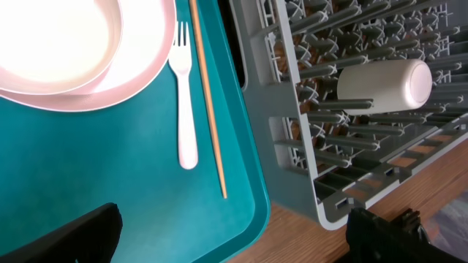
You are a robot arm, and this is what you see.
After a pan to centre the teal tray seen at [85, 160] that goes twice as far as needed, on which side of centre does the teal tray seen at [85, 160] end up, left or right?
right
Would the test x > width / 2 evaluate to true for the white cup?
yes
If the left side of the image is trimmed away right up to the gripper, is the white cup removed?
no
